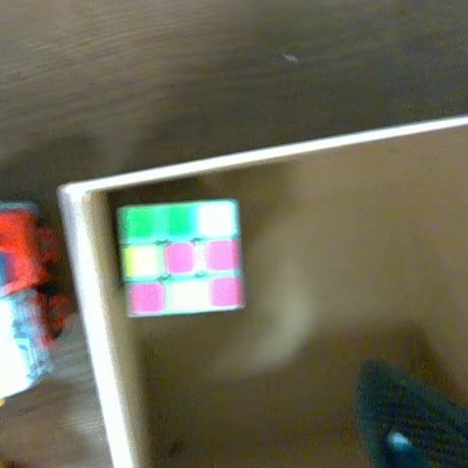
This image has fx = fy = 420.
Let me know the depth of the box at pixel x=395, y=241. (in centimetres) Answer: Around 26.6 centimetres
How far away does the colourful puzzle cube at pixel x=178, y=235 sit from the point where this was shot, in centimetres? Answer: Around 21.0 centimetres
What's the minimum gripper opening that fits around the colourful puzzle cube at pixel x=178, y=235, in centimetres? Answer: Around 5.9 centimetres
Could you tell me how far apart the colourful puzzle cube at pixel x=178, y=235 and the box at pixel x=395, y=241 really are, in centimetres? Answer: Around 14.9 centimetres
